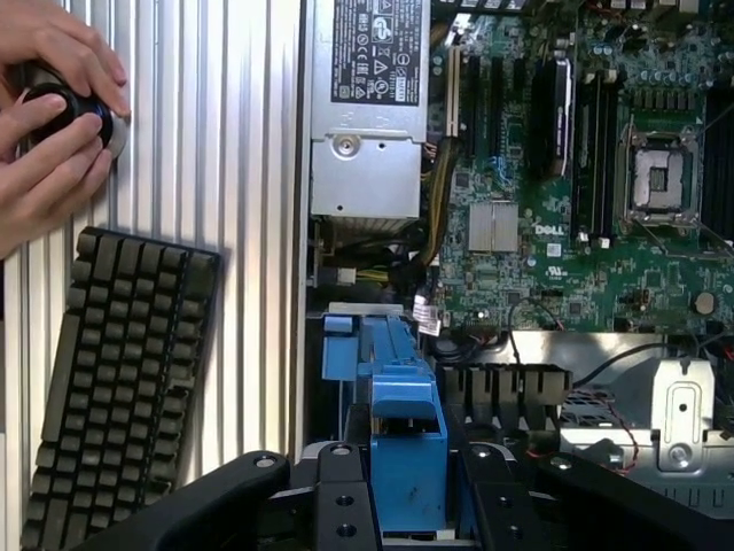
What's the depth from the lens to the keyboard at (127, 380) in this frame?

Around 15.7 in.

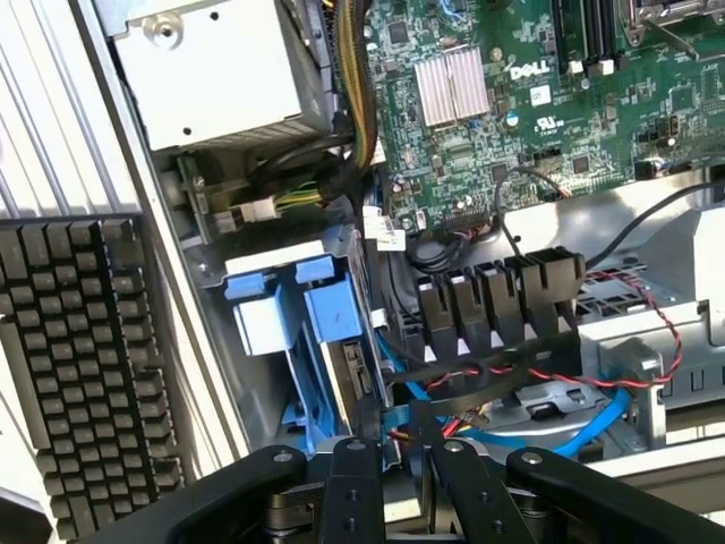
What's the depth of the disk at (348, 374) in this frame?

Around 8.8 in.

